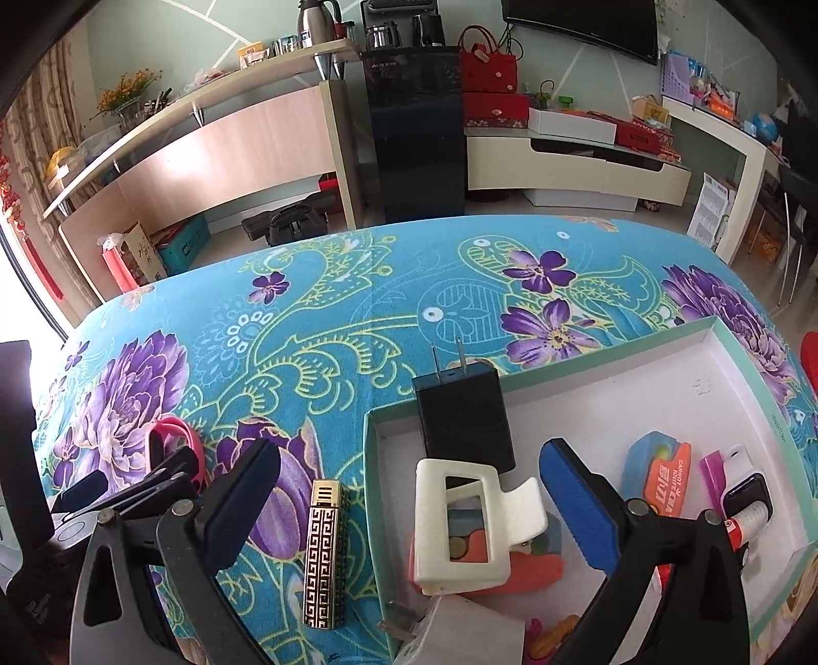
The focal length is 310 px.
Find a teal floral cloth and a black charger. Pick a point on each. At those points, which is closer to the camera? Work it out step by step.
Teal floral cloth: at (282, 345), depth ≈ 22.8 cm
Black charger: at (464, 421), depth ≈ 13.3 cm
Compare the depths: 13.3 < 22.8
Answer: black charger
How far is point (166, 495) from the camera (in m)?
0.098
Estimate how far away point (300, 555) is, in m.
0.136
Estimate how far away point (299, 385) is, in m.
0.206
